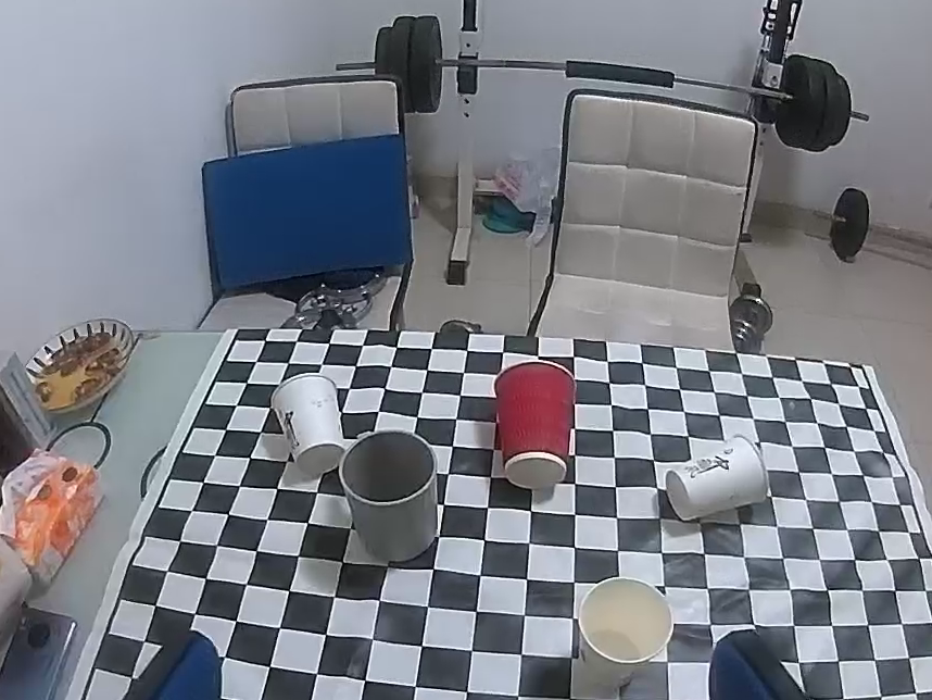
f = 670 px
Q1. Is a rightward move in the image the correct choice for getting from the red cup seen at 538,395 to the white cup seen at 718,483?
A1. yes

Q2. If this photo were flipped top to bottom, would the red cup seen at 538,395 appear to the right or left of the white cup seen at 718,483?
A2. left

